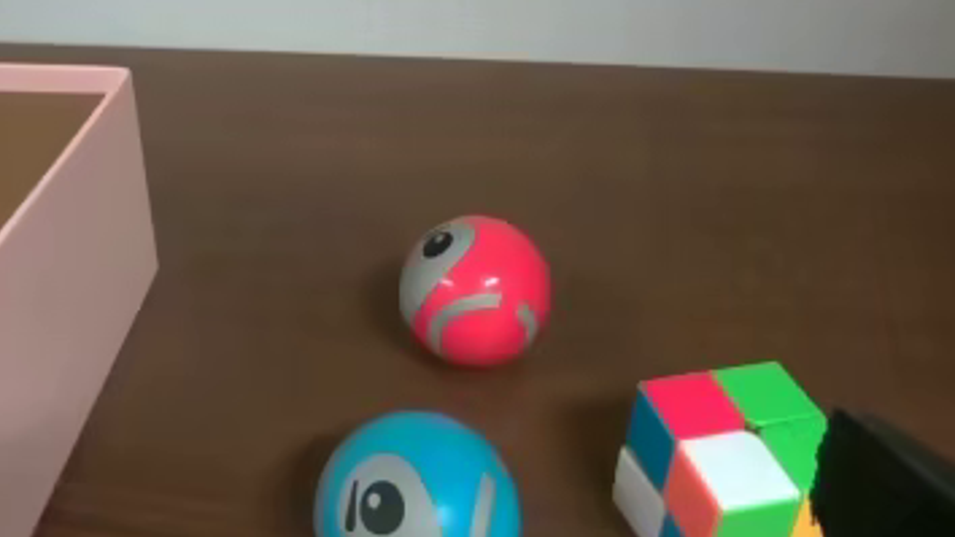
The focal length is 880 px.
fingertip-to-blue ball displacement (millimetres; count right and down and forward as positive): (+18, +112, +102)
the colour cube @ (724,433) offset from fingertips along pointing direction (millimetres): 129
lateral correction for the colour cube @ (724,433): right
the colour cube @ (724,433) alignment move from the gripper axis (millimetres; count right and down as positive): (+111, +114)
